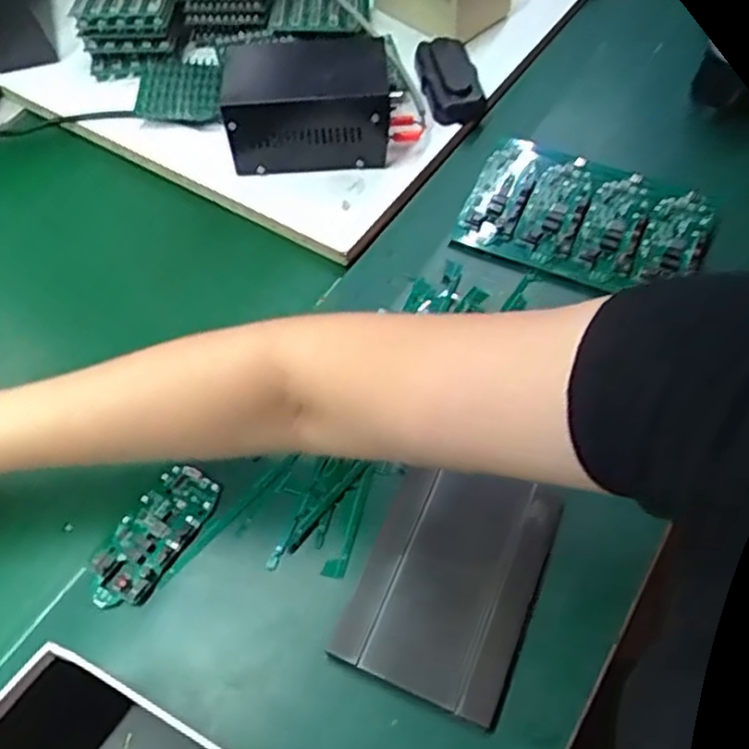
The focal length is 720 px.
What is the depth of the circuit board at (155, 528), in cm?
46.8
